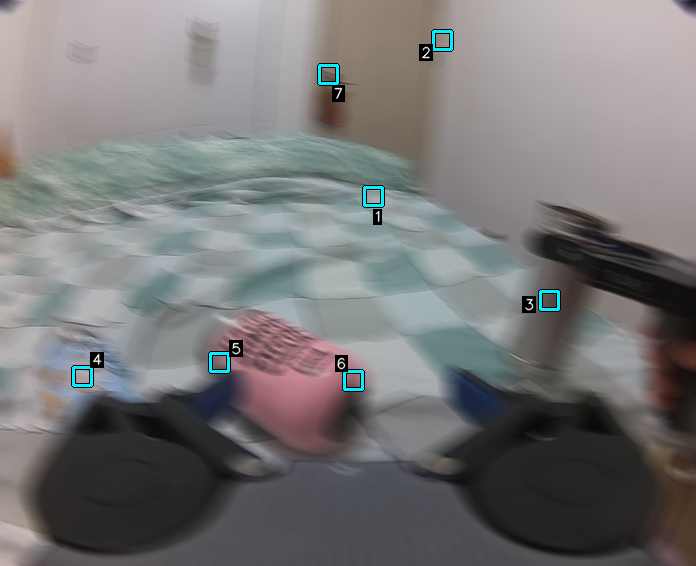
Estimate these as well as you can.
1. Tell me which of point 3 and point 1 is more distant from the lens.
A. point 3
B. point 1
B
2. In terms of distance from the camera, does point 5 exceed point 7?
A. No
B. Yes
A
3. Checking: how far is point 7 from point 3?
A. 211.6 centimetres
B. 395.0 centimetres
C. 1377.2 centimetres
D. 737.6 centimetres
A
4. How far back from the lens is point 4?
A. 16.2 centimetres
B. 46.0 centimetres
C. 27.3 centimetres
A
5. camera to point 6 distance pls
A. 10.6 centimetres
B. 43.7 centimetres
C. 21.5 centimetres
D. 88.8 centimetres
C
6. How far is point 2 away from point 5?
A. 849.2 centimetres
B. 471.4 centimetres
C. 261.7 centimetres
C
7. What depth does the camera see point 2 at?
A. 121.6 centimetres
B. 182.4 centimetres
B
